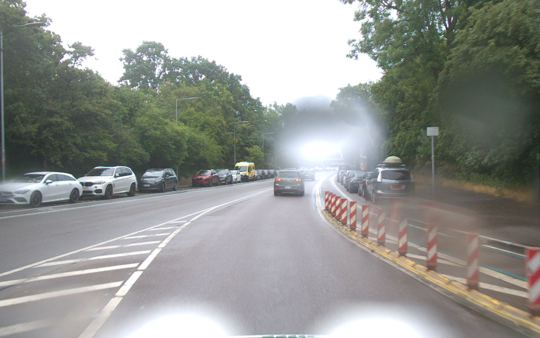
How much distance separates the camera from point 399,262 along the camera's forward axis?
735cm

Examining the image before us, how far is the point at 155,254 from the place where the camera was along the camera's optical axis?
803 centimetres

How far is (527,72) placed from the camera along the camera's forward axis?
41.4 ft

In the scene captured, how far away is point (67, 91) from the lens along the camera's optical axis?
98.7 feet

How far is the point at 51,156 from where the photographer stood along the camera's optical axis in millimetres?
27421

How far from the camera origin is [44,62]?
2624 centimetres

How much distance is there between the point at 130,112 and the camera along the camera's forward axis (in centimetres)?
4179

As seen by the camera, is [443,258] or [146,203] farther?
[146,203]

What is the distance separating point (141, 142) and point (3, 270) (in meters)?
31.8

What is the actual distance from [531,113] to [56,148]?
25.0m

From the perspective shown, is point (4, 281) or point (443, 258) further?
point (443, 258)

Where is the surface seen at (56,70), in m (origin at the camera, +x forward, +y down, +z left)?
(25.59, -5.12, 12.27)

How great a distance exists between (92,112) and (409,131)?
26.6 metres

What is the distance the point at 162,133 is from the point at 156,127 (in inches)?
27.8

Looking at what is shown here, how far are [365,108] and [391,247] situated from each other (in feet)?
189

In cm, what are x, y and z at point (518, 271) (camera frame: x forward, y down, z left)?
(665, 147, -358)

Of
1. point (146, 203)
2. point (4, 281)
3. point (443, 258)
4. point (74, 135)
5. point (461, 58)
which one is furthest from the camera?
point (74, 135)

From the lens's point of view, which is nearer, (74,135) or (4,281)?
(4,281)

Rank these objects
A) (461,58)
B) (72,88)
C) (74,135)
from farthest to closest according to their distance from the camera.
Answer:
(72,88)
(74,135)
(461,58)

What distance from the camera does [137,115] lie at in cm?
4053

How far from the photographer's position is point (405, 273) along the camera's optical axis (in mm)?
7475

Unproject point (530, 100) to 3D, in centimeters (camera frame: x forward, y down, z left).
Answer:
(1628, -225, -919)

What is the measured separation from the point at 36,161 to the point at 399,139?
2947 centimetres
